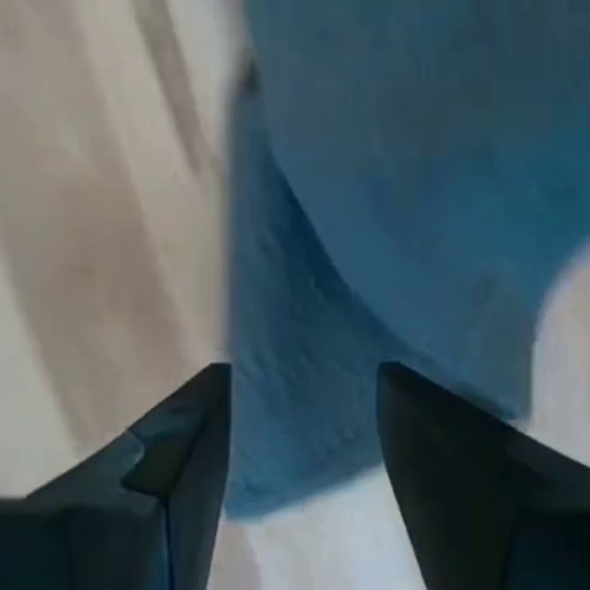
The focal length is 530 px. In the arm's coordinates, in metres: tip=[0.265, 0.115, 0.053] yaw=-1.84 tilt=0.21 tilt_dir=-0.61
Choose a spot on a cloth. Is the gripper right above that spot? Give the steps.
Cloth: at (461, 125)
Going straight down, the gripper lands at: (279, 319)
Offset right in the image ≈ 0.058 m
Offset up in the image ≈ 0.062 m
Image right, in the arm's axes = (cos(yaw), sin(yaw)) = (cos(-1.84), sin(-1.84)) = (-0.266, -0.964)
Image up, in the arm's axes = (-sin(yaw), cos(yaw)) = (0.964, -0.266)
Move = offset right * image right + offset up * image up = 0.058 * (-0.266, -0.964) + 0.062 * (0.964, -0.266) = (0.044, -0.072) m
Target = tip + move = (0.265, 0.115) + (0.044, -0.072) = (0.309, 0.043) m
Distance to move = sqrt(0.044^2 + (-0.072)^2) = 0.084 m
Lined up (within 0.02 m)? 0.084 >= 0.02, so no
